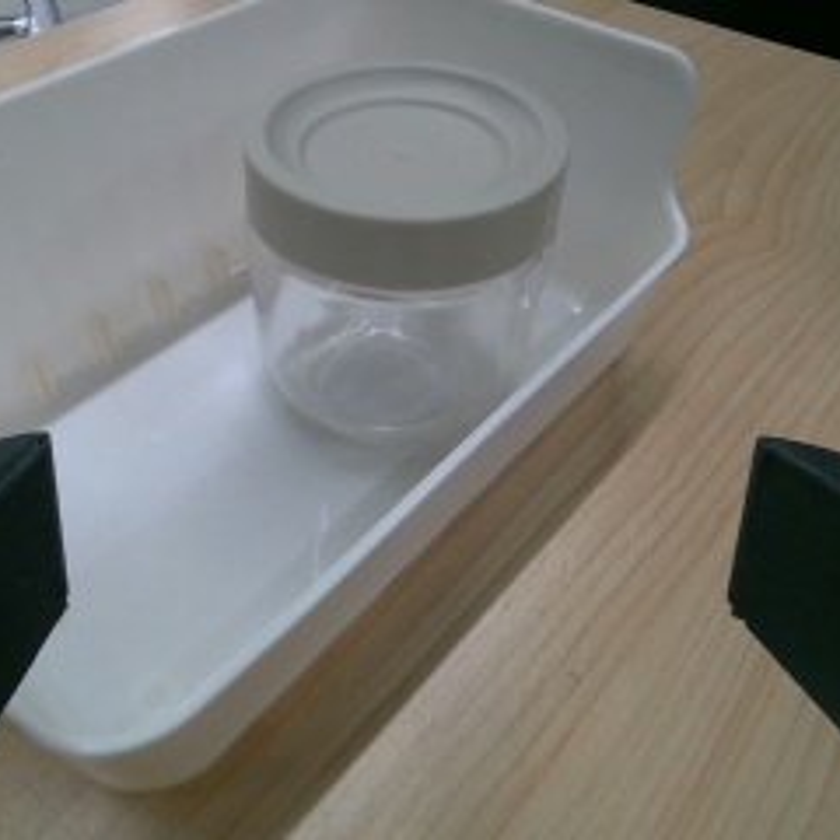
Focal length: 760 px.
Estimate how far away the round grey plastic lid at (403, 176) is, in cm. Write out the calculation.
Real span ≈ 7.1 cm
Edge pixels: (246, 176), (561, 176)
Apparent span = 561 - 246 = 315 px
Distance = focal length × real span / apparent span = 760 × 7.1 / 315 = 17.1 cm
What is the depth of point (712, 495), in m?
0.224
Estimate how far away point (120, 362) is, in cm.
25.6
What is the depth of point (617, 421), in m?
0.243
